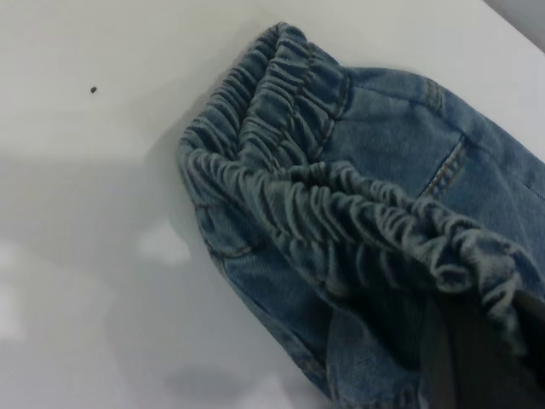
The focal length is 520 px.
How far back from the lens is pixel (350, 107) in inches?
11.3
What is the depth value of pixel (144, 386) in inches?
8.8
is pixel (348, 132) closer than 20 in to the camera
yes
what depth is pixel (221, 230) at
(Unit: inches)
9.2
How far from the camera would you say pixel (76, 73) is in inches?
9.4
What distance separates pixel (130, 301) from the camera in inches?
8.9
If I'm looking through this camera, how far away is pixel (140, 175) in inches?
9.5
